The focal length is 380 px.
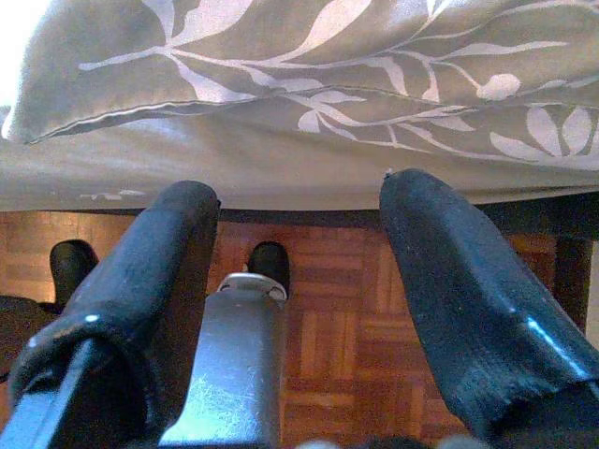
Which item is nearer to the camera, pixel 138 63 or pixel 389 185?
pixel 389 185

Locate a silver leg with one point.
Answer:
(234, 374)

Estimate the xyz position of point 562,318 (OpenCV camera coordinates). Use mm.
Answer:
(40, 14, 56)

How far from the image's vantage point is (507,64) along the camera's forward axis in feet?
0.481

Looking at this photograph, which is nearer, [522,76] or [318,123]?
[522,76]

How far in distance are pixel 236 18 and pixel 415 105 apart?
0.094 meters

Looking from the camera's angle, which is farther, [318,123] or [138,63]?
[318,123]

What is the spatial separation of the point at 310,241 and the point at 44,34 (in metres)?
0.592

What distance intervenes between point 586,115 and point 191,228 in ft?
0.731

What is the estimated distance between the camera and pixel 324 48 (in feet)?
0.425

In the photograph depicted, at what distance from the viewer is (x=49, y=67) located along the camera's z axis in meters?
0.128

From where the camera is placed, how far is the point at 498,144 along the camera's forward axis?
22.1 cm

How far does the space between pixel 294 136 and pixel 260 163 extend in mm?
31

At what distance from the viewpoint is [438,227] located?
71 millimetres

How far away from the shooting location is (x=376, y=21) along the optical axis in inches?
4.81

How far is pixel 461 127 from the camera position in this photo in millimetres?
212

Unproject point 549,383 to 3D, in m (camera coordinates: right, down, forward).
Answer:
(0.035, 0.022, 0.051)

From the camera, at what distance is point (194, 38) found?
13.2 centimetres
